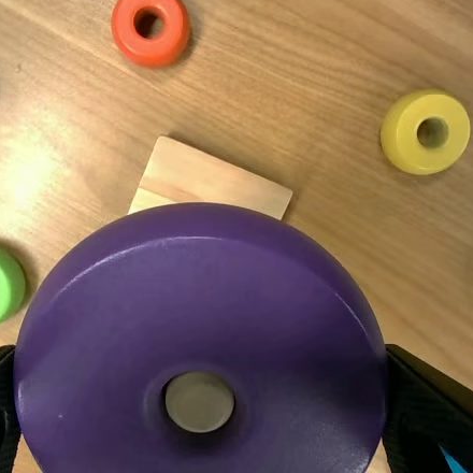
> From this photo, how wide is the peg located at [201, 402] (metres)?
0.013 m
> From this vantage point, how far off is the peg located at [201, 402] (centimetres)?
7.8 cm
